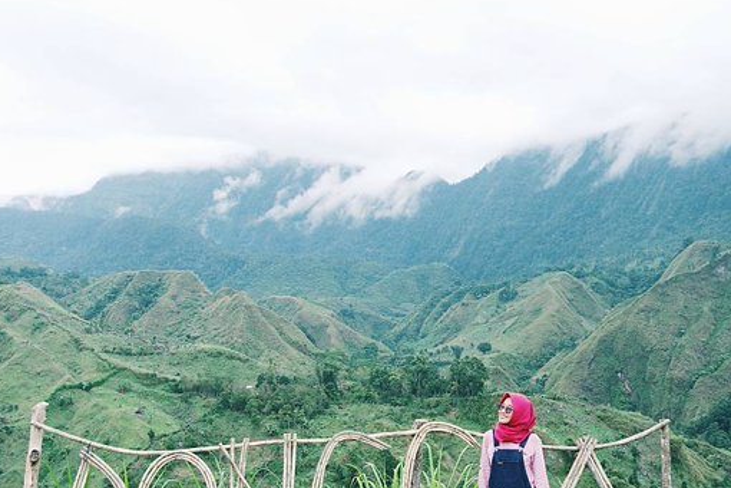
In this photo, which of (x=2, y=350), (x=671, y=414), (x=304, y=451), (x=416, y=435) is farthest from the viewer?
(x=671, y=414)

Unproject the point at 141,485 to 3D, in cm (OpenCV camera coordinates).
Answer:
(-157, 170, 438)

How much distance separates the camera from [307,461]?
3171 cm

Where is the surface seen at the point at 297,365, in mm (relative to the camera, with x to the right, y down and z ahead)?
(-7800, 13947, 72024)

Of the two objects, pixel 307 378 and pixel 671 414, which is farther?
pixel 671 414

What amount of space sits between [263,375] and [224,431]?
10.2 m

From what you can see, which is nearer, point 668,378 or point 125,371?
point 125,371

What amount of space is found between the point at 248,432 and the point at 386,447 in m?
36.8

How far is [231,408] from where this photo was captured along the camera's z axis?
43369mm

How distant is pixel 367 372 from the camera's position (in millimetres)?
56111

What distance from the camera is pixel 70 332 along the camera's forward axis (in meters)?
60.2

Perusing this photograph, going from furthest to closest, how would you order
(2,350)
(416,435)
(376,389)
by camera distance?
(2,350)
(376,389)
(416,435)

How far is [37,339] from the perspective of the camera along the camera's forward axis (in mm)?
56849

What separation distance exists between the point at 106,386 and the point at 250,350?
87.5ft

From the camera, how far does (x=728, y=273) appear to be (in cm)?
7703

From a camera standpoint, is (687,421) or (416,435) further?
(687,421)

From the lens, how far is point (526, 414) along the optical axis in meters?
4.11

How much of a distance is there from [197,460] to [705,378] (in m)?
71.3

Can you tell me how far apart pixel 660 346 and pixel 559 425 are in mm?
37662

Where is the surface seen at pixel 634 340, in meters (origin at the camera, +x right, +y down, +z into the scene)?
(31.58, 11.43, 73.49)

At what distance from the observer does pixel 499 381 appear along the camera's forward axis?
62.9 m

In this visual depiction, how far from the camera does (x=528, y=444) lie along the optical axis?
415 centimetres

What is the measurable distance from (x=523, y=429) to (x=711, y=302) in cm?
8248
